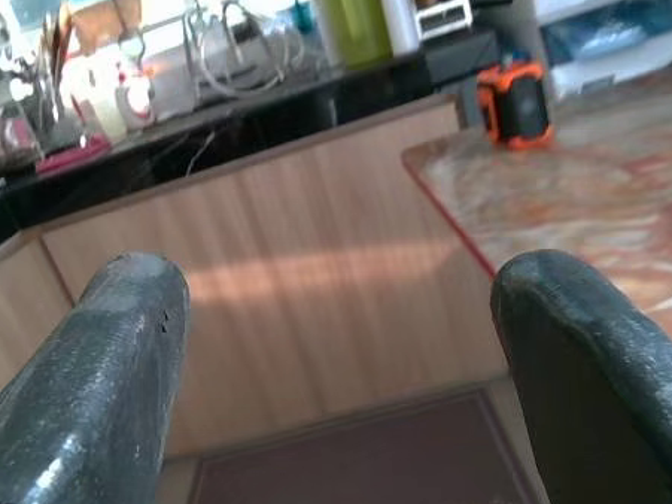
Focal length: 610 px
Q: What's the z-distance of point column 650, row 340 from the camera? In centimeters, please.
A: 7.0 centimeters.
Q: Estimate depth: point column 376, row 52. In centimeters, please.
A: 121.8 centimeters.
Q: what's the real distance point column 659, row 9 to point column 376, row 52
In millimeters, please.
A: 494 millimeters.
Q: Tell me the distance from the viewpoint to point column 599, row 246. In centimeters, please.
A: 45.3 centimeters.
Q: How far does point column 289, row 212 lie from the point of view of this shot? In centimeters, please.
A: 122.6 centimeters.
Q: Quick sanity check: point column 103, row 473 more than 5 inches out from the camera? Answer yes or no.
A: No.
